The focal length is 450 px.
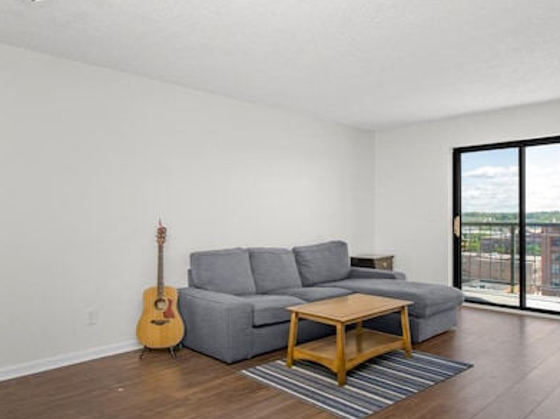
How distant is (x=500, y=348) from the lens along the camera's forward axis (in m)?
4.05

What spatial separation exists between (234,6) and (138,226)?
203 centimetres

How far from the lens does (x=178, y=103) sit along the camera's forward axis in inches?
169

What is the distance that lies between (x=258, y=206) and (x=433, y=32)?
2.49 m

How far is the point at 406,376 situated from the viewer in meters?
3.25

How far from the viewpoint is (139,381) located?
304 centimetres

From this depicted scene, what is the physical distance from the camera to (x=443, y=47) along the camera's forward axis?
3573 mm

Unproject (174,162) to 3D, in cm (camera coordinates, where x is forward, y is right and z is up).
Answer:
(422, -101, 44)

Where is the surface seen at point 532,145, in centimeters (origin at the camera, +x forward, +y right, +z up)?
(559, 286, 72)

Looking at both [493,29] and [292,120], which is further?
[292,120]

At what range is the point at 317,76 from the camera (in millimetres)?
4153

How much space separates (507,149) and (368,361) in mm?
3500

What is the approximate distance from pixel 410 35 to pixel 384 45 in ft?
0.70

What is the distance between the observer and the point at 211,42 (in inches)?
128

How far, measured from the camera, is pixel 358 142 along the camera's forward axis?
660 centimetres

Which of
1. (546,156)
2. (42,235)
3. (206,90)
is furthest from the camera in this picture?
(546,156)

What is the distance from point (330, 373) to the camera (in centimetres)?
326

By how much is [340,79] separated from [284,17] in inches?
56.0

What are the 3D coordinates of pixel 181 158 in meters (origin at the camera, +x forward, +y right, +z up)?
(4.28, -0.95, 0.49)

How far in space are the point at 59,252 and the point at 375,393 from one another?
253 cm

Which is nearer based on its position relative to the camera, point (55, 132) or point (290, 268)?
point (55, 132)

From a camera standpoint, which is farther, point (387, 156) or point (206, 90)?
point (387, 156)

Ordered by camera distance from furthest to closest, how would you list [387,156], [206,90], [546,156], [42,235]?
[387,156], [546,156], [206,90], [42,235]
